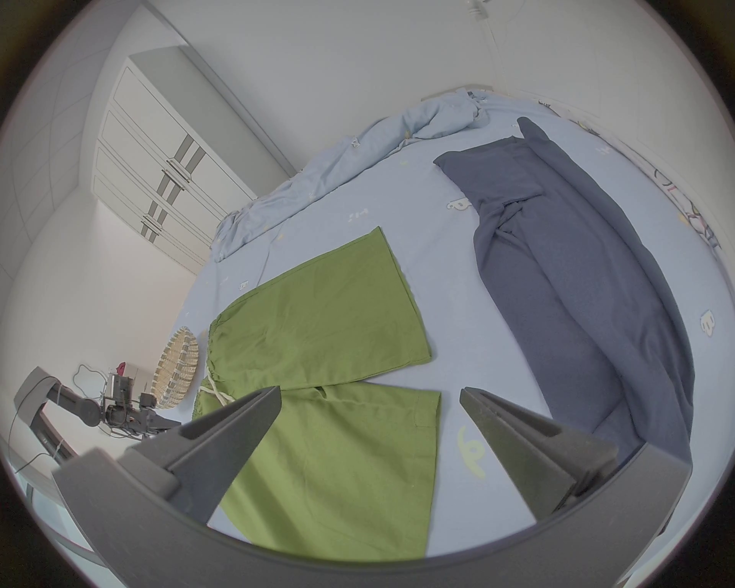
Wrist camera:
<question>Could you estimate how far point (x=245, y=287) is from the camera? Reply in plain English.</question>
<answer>In camera coordinates, point (x=245, y=287) has a depth of 52.6 centimeters.</answer>
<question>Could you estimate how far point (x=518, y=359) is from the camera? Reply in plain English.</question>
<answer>In camera coordinates, point (x=518, y=359) has a depth of 15.8 centimeters.</answer>
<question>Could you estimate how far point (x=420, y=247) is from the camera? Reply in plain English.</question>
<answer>In camera coordinates, point (x=420, y=247) has a depth of 29.3 centimeters.</answer>
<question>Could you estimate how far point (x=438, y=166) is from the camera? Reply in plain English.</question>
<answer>In camera coordinates, point (x=438, y=166) has a depth of 39.4 centimeters.</answer>
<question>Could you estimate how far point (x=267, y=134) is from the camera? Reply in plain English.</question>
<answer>In camera coordinates, point (x=267, y=134) has a depth of 118.3 centimeters.</answer>
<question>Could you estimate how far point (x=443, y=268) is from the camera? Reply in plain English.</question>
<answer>In camera coordinates, point (x=443, y=268) has a depth of 25.4 centimeters.</answer>
